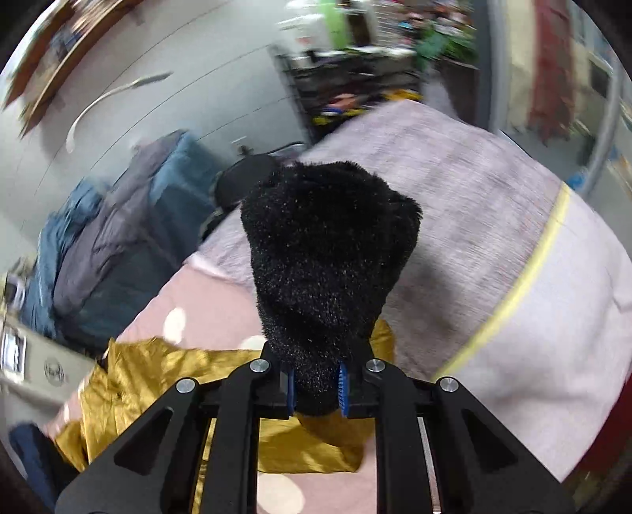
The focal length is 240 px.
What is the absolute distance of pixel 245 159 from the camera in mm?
1023

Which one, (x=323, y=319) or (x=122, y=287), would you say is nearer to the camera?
(x=323, y=319)

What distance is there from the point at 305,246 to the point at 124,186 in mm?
947

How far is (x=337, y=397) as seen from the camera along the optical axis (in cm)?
8.4

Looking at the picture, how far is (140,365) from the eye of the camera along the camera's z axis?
0.319m

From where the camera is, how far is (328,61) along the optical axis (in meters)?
0.457

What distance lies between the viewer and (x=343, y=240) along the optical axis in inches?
2.66

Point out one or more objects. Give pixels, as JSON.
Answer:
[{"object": "white appliance", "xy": [55, 370]}]

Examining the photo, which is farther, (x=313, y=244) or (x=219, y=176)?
(x=219, y=176)

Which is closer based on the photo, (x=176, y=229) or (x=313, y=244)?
(x=313, y=244)

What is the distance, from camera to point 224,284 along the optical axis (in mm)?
374

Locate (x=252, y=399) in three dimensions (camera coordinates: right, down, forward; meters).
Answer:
(-0.018, 0.041, 0.059)

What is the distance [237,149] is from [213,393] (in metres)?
1.368

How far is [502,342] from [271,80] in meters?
1.317

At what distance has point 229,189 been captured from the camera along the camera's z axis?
938 mm

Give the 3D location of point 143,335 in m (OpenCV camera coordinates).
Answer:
(-0.361, 0.167, 0.396)

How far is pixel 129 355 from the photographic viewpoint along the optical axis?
1.095 ft
